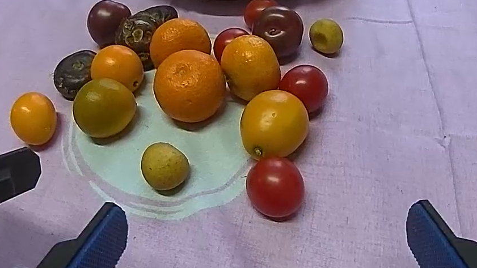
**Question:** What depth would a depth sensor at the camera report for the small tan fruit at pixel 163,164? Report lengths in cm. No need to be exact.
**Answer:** Approx. 17 centimeters

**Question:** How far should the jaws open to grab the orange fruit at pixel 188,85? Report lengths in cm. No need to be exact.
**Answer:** Approx. 4 centimeters

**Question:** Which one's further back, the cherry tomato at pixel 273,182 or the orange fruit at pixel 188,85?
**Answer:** The orange fruit

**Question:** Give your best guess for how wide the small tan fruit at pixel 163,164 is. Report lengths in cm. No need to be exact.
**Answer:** Approx. 3 centimeters

